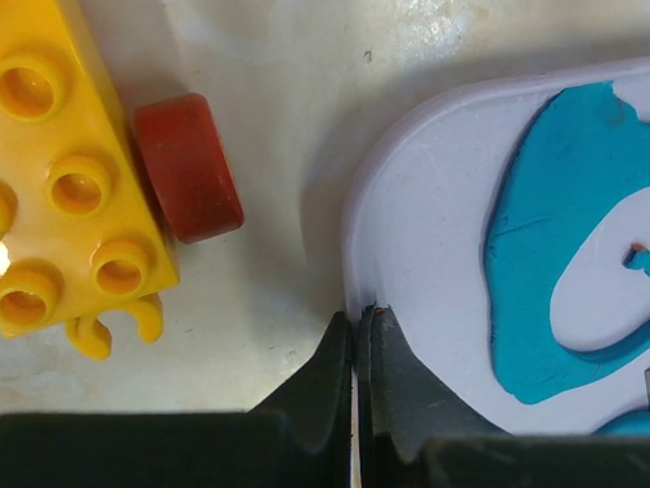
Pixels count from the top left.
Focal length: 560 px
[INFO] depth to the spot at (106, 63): 109 mm
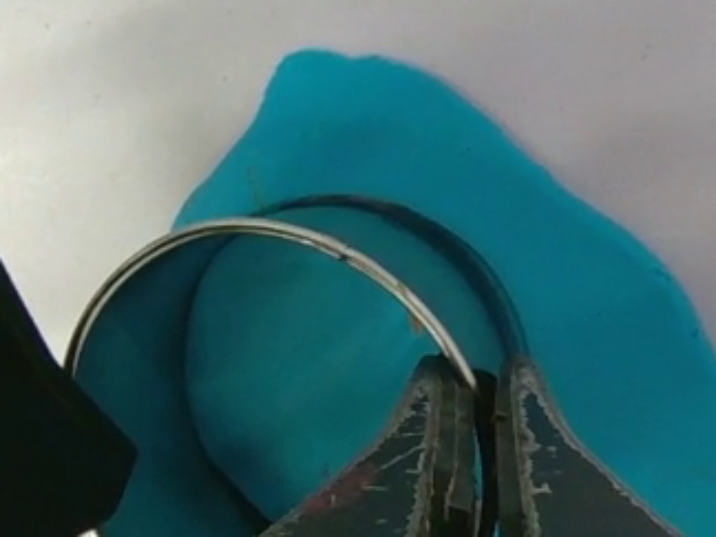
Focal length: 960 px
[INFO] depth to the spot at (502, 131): 156 mm
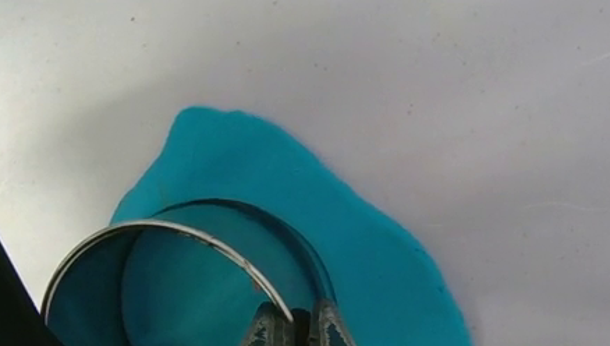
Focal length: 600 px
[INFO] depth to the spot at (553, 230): 144 mm
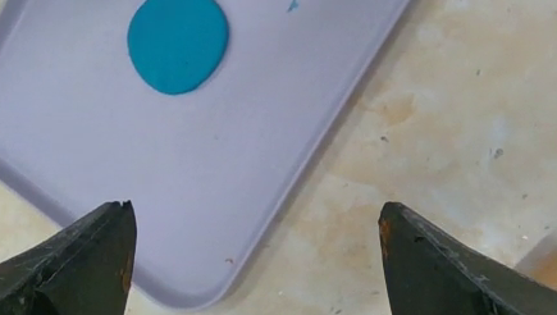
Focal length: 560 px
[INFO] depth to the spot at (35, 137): 356 mm
